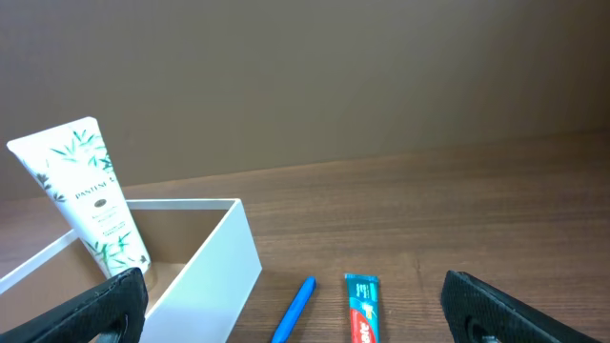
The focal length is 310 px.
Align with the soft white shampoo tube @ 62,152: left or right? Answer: left
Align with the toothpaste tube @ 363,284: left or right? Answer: right
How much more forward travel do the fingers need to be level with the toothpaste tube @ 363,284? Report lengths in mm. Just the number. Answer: 169
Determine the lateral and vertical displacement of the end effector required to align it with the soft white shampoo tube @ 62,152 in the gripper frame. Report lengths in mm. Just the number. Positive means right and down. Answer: (-233, 36)
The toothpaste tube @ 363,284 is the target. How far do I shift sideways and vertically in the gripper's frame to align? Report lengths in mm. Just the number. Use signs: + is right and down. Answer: (62, 167)
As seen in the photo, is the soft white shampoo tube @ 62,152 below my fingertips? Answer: no
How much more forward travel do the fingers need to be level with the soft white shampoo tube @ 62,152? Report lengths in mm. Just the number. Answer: 202
